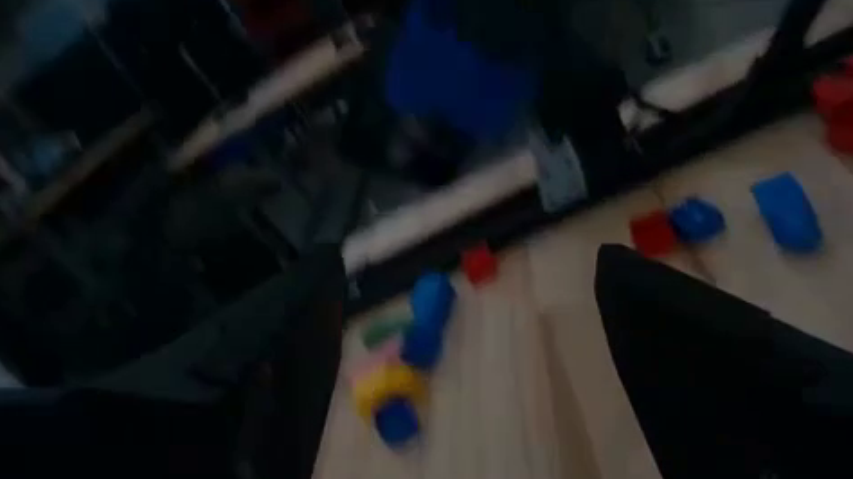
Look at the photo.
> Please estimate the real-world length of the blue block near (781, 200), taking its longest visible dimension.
6.0 cm.
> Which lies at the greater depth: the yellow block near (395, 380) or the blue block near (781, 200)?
The yellow block.
